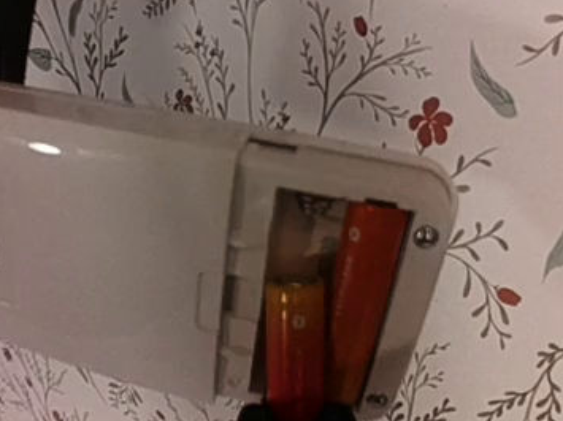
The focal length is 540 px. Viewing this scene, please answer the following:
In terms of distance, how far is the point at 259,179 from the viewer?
3.23 inches

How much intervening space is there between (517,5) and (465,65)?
31 millimetres

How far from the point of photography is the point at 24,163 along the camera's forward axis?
85 millimetres

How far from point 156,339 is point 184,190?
0.031m

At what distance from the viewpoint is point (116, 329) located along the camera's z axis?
0.098m

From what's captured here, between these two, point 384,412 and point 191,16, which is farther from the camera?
point 191,16

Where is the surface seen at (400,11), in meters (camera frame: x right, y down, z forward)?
(0.046, -0.077, 0.197)

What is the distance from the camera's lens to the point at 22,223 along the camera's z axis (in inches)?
3.57

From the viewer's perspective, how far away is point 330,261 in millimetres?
88

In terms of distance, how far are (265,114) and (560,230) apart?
135 mm

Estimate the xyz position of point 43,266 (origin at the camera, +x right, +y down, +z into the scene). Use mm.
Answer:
(-44, 11, 94)

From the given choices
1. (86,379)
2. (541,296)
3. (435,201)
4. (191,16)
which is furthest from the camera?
(86,379)

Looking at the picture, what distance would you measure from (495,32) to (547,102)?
0.032 metres

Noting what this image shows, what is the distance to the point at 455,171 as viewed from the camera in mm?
205

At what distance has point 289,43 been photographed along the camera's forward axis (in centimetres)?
22.4

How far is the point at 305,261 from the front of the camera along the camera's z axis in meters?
0.089

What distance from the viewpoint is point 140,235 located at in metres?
0.088

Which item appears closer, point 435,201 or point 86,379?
point 435,201

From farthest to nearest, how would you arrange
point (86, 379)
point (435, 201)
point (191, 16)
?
point (86, 379), point (191, 16), point (435, 201)

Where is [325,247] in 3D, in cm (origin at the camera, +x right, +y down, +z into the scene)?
(0.7, 0.6, 8.7)

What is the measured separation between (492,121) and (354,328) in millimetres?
133

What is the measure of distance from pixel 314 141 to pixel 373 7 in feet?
0.455
